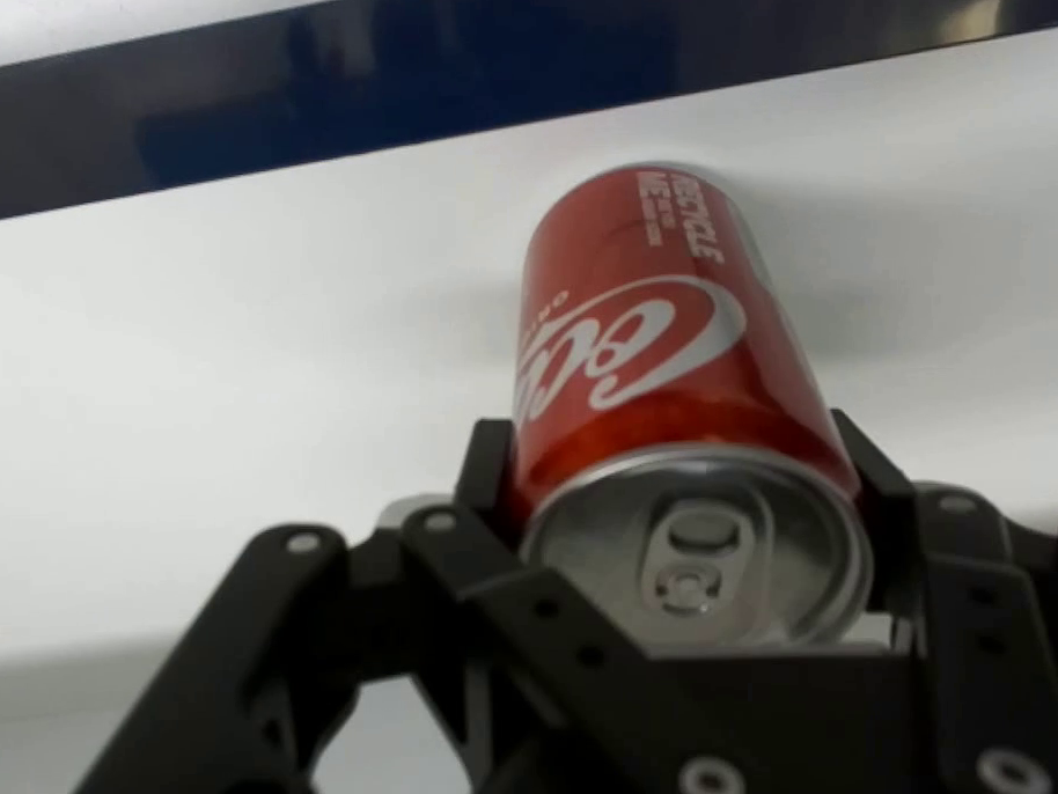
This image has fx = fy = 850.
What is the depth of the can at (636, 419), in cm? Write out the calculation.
Physical size ≈ 5.0 cm
Opposite edges: (515, 441), (817, 388)
Size in pixels = √((817 − 515)² + (441 − 388)²) = 307 px
Distance from the camera = focal length × physical size ÷ size in pixels = 850 × 5.0 ÷ 307 = 13.8 cm
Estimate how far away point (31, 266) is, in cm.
20.7
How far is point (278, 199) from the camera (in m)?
0.20
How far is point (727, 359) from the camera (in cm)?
13.6
